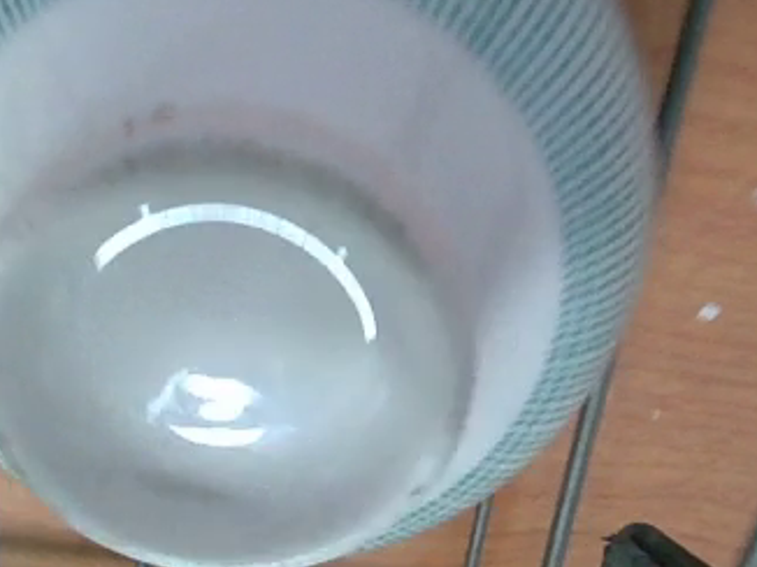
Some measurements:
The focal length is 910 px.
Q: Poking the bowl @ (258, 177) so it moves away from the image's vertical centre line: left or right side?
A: right
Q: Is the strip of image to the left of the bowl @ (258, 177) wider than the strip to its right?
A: no
